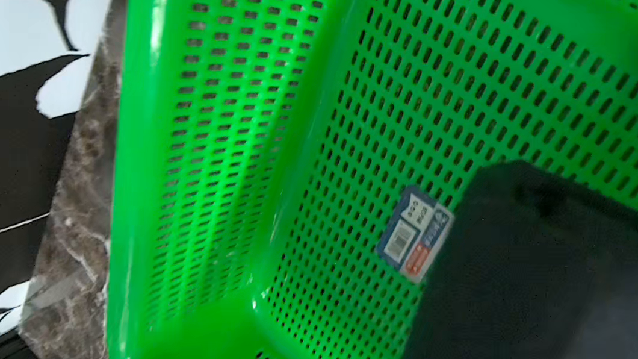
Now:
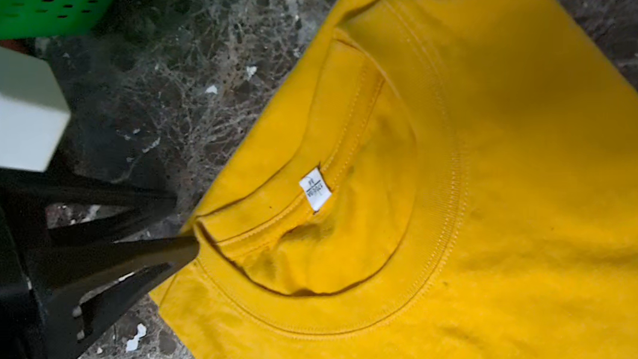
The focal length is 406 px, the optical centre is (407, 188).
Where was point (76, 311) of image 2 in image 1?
out of view
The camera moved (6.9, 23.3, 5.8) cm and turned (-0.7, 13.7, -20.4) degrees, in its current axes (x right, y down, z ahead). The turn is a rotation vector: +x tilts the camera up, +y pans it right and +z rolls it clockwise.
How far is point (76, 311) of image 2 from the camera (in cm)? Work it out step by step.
In image 1: out of view, so can't triangulate
Depth ≈ 17.4 cm
